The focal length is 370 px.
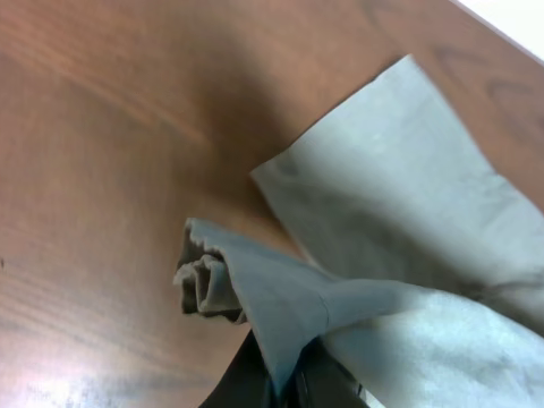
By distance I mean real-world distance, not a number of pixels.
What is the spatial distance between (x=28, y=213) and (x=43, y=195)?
1.6 centimetres

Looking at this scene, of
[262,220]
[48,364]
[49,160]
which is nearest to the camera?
[48,364]

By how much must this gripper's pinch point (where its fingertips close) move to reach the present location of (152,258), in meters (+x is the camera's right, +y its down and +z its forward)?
(-0.098, 0.010, 0.204)

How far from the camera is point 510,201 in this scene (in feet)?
1.472

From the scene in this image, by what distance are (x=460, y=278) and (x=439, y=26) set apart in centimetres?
31.8

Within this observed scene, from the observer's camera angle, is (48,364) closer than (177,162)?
Yes

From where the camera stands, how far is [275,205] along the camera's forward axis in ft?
1.129

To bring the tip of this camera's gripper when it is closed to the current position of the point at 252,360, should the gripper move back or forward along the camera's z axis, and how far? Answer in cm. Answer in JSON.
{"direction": "back", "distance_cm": 2.7}

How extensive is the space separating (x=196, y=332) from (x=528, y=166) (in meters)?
0.465

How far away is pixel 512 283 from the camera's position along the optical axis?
422 mm

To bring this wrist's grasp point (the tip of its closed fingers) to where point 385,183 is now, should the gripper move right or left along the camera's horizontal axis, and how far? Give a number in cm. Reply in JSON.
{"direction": "right", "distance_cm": 12.0}

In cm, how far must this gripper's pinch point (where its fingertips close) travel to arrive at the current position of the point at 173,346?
22.7

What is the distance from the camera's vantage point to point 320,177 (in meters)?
0.367

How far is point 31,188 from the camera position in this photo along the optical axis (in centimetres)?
28.0

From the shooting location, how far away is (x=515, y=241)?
1.429 feet

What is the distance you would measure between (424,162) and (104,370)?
0.371m

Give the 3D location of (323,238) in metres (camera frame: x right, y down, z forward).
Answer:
(0.050, 0.033, 0.356)

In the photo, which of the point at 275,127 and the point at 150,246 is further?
the point at 275,127

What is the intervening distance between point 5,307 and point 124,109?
17.3 cm

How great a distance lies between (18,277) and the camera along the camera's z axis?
26.7 cm

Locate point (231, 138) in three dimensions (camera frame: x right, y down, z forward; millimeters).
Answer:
(-37, -60, 341)

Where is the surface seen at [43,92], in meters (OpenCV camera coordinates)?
(-0.181, -0.088, 0.295)

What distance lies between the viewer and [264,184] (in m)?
0.344

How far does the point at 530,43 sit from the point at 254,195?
48.1 cm

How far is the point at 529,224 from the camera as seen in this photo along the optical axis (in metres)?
0.450

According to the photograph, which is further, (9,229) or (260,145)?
(260,145)

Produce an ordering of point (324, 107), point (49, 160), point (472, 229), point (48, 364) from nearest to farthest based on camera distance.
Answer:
1. point (48, 364)
2. point (49, 160)
3. point (324, 107)
4. point (472, 229)
